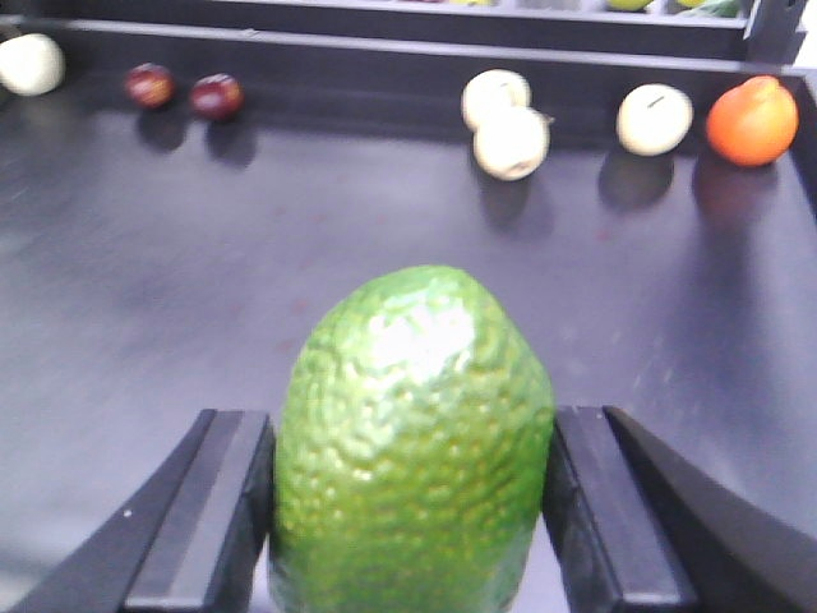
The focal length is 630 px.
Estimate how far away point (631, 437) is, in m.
0.11
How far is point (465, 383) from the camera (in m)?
0.10
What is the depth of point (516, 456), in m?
0.11
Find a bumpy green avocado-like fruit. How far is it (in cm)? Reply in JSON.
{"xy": [415, 431], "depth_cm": 9.9}
